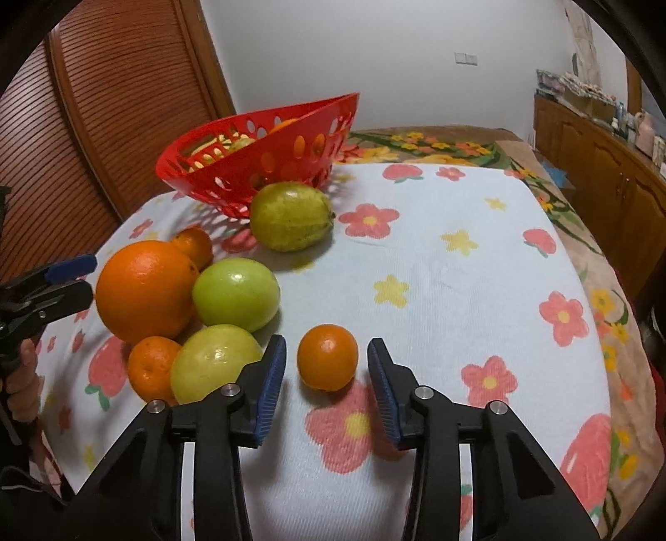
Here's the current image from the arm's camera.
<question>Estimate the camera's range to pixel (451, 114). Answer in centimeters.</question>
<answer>151.7 centimeters, roughly.</answer>
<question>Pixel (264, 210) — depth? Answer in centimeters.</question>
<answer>Maybe 18.1 centimeters.</answer>
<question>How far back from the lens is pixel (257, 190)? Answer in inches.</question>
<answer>Roughly 8.1 inches.</answer>
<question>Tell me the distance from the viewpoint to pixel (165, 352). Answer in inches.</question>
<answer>4.9 inches.</answer>
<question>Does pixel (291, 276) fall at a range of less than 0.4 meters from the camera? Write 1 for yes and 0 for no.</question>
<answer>1</answer>
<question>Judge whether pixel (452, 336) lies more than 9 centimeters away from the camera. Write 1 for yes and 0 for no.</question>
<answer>1</answer>
